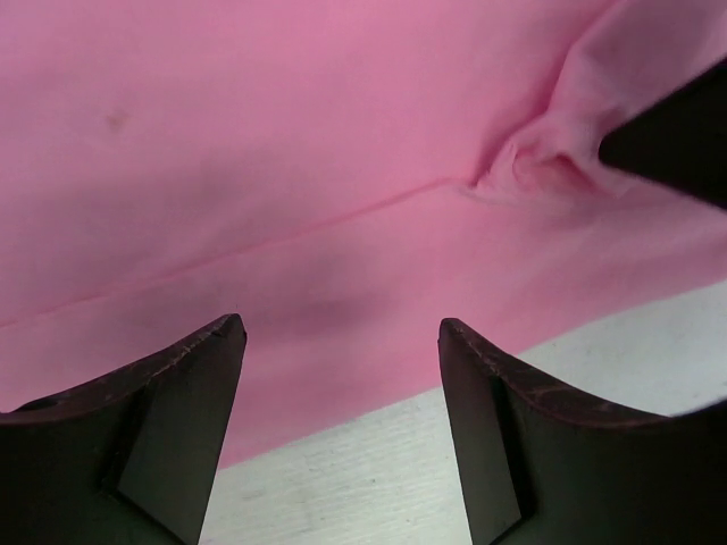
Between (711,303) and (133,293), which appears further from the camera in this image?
(711,303)

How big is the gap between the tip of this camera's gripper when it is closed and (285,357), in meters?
0.07

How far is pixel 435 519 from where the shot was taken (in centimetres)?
24.8

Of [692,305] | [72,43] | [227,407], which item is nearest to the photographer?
[227,407]

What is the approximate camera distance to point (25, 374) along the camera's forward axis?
0.18m

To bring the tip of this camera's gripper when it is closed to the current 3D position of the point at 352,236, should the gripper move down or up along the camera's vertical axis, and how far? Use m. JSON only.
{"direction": "up", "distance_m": 0.035}

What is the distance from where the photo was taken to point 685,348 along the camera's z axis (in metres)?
0.27

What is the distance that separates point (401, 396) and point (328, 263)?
7.9 cm

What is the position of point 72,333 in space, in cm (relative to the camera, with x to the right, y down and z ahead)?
(-11.8, 2.3, 18.4)

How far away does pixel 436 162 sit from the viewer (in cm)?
20.6

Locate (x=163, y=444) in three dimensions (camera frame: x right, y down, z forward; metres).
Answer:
(-0.039, 0.034, 0.091)

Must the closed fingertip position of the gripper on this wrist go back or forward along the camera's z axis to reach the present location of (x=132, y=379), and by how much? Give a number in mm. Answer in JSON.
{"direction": "back", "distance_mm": 59}

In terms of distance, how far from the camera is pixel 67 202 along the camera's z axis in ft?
0.57

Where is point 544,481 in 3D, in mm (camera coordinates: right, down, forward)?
(28, 30, 66)

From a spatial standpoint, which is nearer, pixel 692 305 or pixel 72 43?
pixel 72 43

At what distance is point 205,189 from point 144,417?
0.398ft

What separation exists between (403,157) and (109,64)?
12.3 cm

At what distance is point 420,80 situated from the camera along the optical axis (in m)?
0.20

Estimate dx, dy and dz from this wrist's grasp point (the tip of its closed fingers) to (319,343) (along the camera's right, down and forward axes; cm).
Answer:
(-1.1, 1.5, 6.1)

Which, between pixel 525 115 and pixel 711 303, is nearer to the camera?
pixel 525 115

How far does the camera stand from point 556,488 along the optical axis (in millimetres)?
63

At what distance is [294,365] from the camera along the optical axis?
0.687ft

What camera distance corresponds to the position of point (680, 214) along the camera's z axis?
9.68 inches

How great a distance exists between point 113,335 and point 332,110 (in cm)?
13.3

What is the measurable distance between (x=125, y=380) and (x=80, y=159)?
121 millimetres

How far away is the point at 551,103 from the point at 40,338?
25.0 cm

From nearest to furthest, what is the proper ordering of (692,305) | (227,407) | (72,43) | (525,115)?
(227,407) → (72,43) → (525,115) → (692,305)
